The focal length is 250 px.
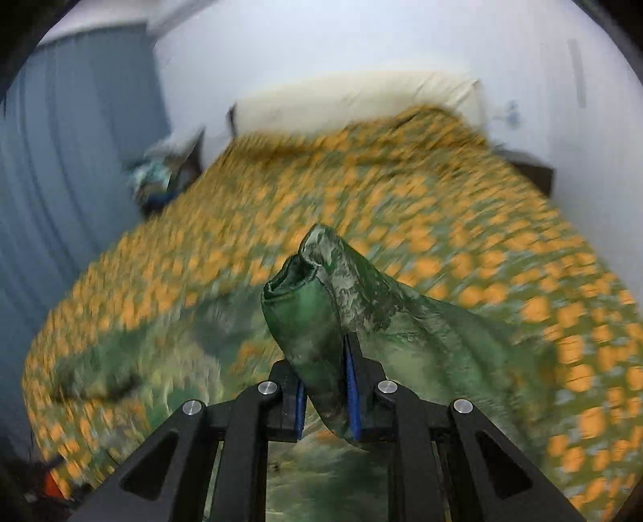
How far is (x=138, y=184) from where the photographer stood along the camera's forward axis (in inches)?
54.86

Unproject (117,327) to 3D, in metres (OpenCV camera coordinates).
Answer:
(-0.500, 0.136, 0.436)

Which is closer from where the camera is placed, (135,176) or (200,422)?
(200,422)

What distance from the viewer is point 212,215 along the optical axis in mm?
827

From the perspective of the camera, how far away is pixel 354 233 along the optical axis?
56.0 centimetres

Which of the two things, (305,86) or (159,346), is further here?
(305,86)

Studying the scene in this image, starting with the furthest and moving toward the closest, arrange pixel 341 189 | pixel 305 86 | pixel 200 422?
pixel 305 86 > pixel 341 189 > pixel 200 422

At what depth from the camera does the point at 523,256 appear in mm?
382

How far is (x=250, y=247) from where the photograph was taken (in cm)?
59.3

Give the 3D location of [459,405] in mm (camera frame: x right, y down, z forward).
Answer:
(43, 43, 62)

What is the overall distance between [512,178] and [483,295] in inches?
25.93

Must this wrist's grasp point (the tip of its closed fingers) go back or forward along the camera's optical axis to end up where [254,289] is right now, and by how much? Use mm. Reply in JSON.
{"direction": "forward", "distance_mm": 296}

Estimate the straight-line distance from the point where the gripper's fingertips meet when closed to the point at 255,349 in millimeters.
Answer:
243

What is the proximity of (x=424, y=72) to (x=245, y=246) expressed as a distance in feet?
4.270

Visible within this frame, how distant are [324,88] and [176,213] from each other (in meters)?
1.032

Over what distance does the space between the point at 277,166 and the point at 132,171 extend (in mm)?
1272

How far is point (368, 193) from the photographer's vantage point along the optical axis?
0.722 metres

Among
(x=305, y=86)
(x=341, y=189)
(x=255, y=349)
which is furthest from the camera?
(x=305, y=86)

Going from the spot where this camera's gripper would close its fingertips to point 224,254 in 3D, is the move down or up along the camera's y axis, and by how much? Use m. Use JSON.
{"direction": "up", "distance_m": 0.081}

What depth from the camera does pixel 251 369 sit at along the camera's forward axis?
31.3 cm

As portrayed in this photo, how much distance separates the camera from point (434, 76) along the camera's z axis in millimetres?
923

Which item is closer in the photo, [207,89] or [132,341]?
[132,341]

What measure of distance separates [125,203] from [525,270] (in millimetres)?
2190

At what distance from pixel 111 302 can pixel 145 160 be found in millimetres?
1549

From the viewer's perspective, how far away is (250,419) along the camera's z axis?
0.061 metres

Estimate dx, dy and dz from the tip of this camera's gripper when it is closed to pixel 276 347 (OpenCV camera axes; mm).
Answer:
(-67, 70, 205)

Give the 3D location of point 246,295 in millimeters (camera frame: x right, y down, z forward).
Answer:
(-132, 41, 411)
